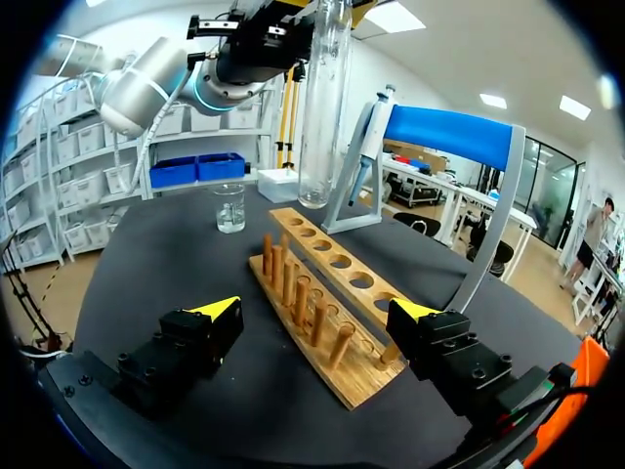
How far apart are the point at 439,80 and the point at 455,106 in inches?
73.14

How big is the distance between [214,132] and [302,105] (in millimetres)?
1275

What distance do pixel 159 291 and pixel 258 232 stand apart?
224mm

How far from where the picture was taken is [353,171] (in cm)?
38.0

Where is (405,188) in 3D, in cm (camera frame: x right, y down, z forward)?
(144.5, -65.4, 308.5)

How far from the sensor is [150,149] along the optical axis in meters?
1.323

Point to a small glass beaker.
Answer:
(231,208)

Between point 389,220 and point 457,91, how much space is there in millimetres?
4906

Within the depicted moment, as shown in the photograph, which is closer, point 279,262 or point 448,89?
point 279,262

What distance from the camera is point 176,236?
0.342 meters

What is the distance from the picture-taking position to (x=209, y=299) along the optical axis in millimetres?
225

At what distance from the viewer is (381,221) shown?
0.503 meters

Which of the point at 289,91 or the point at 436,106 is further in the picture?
the point at 436,106

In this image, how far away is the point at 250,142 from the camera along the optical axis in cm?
211.0

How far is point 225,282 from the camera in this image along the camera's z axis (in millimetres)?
258

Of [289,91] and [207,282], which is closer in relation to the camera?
[207,282]

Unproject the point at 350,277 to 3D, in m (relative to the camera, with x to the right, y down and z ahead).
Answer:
(0.029, 0.042, 0.173)

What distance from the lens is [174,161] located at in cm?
164.9
